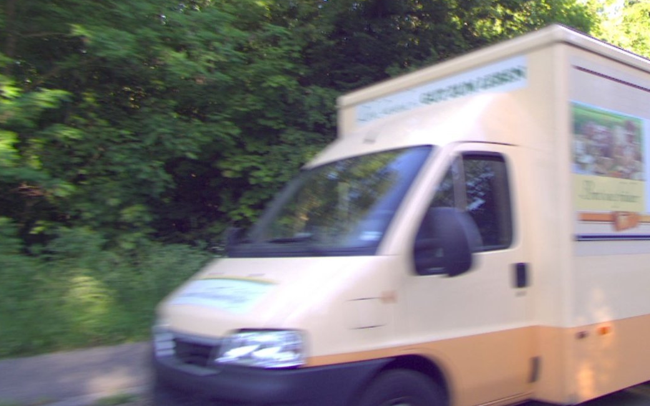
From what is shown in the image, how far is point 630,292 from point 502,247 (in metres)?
1.17

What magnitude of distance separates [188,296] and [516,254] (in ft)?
6.84

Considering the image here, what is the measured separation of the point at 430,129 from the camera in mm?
4017

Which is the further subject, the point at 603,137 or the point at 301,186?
the point at 301,186

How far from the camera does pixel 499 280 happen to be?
3.79m

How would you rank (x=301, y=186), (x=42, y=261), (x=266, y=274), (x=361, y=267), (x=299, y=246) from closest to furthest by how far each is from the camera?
(x=361, y=267) < (x=266, y=274) < (x=299, y=246) < (x=301, y=186) < (x=42, y=261)

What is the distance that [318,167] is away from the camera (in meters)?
4.80

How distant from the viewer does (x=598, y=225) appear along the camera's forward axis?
13.2 feet

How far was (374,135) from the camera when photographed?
456 cm

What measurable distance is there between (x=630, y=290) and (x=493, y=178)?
125cm

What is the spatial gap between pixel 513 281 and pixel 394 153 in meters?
1.12

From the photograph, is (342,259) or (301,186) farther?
(301,186)

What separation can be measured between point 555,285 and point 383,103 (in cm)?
224

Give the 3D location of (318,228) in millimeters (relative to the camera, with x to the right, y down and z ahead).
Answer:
(-29, 155, 3924)

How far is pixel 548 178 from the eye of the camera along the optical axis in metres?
4.00

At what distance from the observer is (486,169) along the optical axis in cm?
452

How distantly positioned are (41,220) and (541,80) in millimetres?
12413

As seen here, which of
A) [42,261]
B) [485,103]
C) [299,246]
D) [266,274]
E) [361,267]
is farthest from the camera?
[42,261]

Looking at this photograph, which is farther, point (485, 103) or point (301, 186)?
point (301, 186)

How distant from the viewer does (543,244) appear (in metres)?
4.01

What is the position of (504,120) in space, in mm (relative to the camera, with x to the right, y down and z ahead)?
(1233, -545, 4144)

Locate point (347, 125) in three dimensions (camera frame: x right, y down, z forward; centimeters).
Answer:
(22, -70, 584)

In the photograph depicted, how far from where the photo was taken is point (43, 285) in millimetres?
8577
